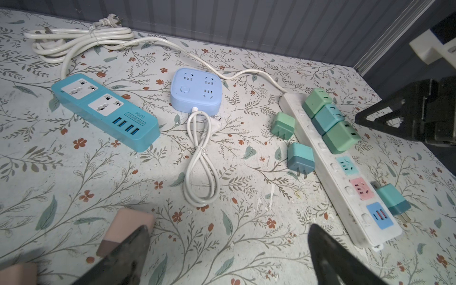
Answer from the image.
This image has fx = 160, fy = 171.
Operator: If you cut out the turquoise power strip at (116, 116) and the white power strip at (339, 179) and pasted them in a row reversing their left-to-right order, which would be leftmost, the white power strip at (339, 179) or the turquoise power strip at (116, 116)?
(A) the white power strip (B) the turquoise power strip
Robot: (A)
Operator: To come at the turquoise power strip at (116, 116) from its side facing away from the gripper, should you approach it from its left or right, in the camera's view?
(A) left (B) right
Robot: (A)
